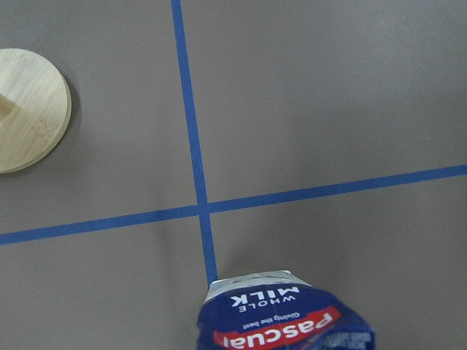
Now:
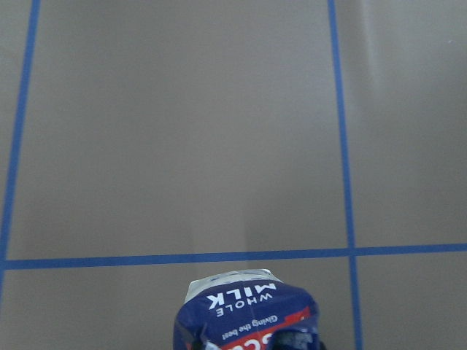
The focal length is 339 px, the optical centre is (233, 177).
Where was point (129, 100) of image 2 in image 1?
[318, 13]
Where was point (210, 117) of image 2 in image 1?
[411, 15]
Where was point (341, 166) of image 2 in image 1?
out of view
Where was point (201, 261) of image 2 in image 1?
[445, 174]
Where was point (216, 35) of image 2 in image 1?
out of view
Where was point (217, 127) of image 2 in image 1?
[422, 24]
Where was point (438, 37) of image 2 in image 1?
out of view
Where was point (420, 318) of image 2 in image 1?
out of view
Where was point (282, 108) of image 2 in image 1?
out of view
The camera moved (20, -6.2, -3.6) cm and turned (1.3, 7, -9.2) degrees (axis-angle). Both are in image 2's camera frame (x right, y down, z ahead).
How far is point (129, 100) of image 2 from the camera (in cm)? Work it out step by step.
Match in image 1: (318, 13)
Lens distortion: small
With the camera's turn undone = (318, 13) rotated by (-1.3, -7, 9.2) degrees = (298, 38)
Shift in x = 298 - 129 = 169 px
Pixels from centre = 298 - 233 = 65 px
Depth = (focal length * move right - pixels from centre * move ahead) / shift = (339 * 20 - 65 * (-3.6)) / 169 = (6780 - (-234)) / 169 = 7014 / 169 = 41.5 cm
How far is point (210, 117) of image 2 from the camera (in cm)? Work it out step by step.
Match in image 1: (411, 15)
Lens distortion: small
With the camera's turn undone = (411, 15) rotated by (-1.3, -7, 9.2) degrees = (381, 58)
Shift in x = 381 - 210 = 171 px
Pixels from centre = 381 - 233 = 148 px
Depth = (focal length * move right - pixels from centre * move ahead) / shift = (339 * 20 - 148 * (-3.6)) / 171 = (6780 - (-532.8)) / 171 = 7312.8 / 171 = 42.8 cm
